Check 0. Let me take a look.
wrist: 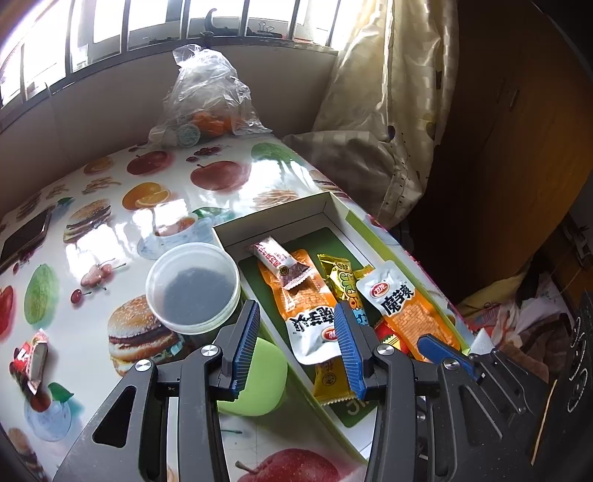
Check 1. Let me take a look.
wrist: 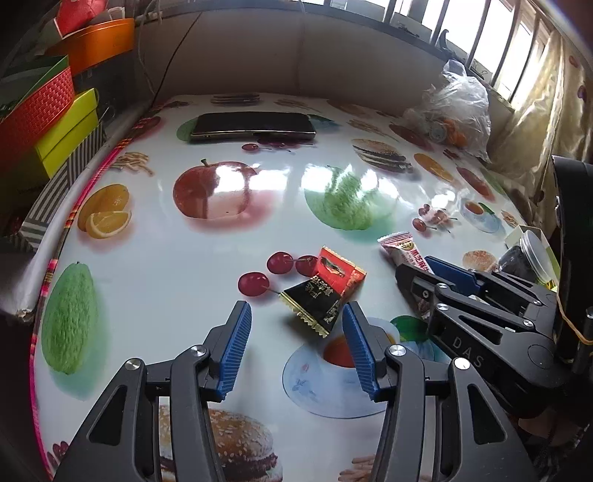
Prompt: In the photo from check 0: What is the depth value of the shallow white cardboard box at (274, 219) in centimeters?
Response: 24.7 centimetres

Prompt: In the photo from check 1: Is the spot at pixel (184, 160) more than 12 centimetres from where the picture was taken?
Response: yep

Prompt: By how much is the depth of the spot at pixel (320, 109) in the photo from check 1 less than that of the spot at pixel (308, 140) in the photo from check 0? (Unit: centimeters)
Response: 23.1 centimetres

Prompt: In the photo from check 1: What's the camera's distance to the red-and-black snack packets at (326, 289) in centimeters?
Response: 14.0 centimetres

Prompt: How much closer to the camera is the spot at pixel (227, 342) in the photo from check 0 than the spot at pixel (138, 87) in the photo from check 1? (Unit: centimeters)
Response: 21.2 centimetres

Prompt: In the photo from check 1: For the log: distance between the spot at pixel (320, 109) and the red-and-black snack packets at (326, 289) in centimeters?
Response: 34.9 centimetres

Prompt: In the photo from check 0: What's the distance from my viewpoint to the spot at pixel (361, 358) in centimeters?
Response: 7.4 centimetres

